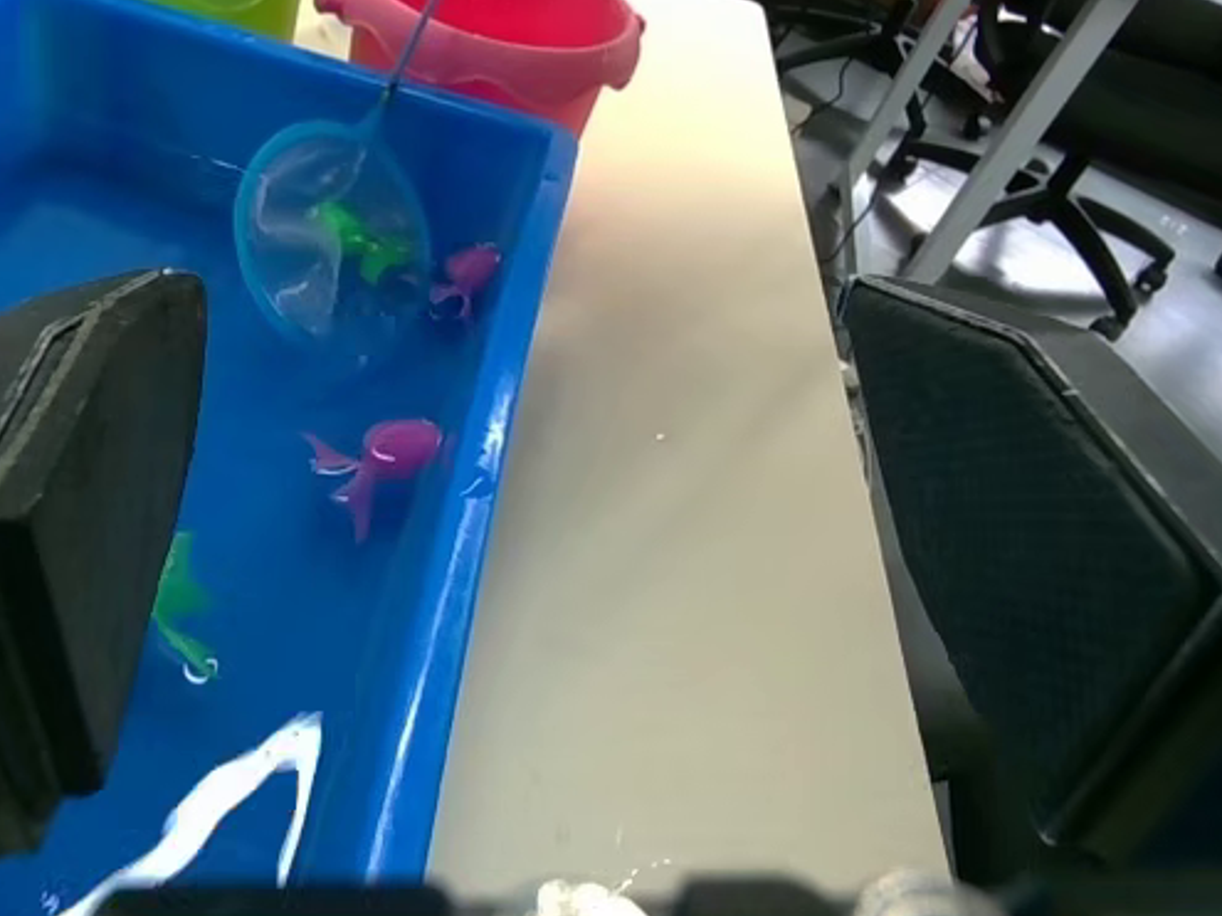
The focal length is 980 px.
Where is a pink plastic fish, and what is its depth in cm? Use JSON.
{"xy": [470, 267], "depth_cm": 31.0}
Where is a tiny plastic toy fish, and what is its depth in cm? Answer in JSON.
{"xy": [378, 255], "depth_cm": 30.5}
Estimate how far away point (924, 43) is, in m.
1.78
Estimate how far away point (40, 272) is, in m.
0.30
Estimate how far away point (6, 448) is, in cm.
6.0
